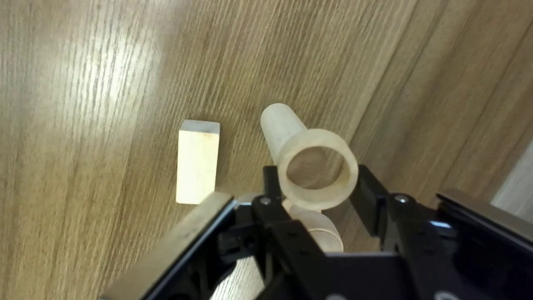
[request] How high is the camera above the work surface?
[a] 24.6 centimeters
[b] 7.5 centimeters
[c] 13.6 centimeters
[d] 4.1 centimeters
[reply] [a] 24.6 centimeters
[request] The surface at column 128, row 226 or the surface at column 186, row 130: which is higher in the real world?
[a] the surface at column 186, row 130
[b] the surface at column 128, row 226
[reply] [a] the surface at column 186, row 130
